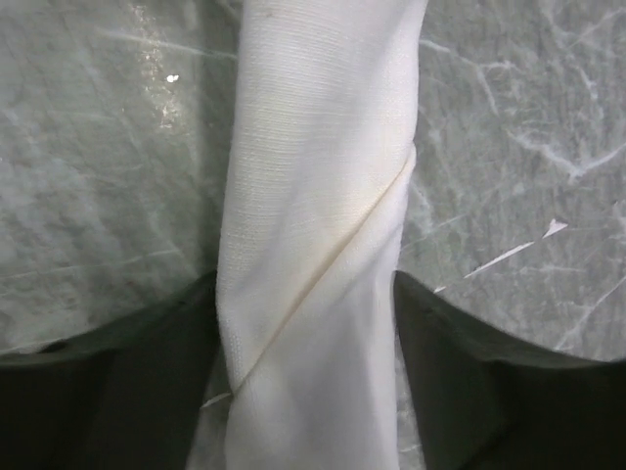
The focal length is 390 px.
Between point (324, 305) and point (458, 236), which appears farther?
point (458, 236)

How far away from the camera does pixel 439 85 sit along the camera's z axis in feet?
0.620

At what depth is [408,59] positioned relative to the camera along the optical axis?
0.148 m

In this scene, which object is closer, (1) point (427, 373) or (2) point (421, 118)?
(1) point (427, 373)

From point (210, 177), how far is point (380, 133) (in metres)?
0.067

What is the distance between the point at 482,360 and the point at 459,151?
157mm

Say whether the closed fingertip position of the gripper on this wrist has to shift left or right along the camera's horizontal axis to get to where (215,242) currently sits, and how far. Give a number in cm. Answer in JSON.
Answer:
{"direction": "left", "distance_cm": 3.5}

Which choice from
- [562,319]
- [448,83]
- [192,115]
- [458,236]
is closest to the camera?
[192,115]

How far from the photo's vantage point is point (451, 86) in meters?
0.193

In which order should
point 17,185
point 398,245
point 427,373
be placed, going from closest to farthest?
point 427,373 < point 17,185 < point 398,245

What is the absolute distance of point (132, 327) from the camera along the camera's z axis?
8.9cm

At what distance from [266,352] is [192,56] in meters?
0.107

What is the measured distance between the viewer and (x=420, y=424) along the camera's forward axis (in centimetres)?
10.5

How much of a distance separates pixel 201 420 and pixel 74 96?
0.425 ft

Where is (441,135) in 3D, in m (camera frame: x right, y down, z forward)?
(0.061, -0.049, 0.194)

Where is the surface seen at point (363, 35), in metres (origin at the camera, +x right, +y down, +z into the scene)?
(0.014, -0.063, 0.123)

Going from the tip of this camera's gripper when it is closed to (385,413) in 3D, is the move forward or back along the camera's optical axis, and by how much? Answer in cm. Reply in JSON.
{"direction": "forward", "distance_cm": 2.0}

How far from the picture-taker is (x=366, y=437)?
0.162m

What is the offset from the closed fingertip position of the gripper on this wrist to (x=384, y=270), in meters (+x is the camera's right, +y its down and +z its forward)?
(0.033, -0.002, 0.014)

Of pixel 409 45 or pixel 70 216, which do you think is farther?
pixel 409 45

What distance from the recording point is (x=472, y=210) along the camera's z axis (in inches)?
8.43

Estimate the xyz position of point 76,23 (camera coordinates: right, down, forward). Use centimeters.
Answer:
(-7.6, -6.5, 11.8)

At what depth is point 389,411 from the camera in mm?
172

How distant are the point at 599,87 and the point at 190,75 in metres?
0.262

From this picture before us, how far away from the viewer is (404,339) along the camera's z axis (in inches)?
4.87

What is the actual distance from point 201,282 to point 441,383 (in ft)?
0.268

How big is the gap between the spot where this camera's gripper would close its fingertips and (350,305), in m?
0.020
